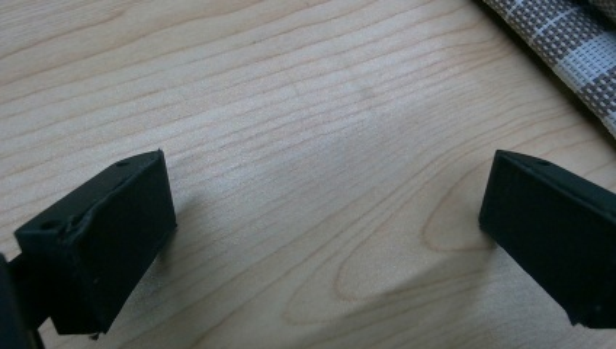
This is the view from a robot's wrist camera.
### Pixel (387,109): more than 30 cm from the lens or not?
No

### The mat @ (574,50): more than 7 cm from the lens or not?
Yes

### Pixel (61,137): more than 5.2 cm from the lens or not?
Yes

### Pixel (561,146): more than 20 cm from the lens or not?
No

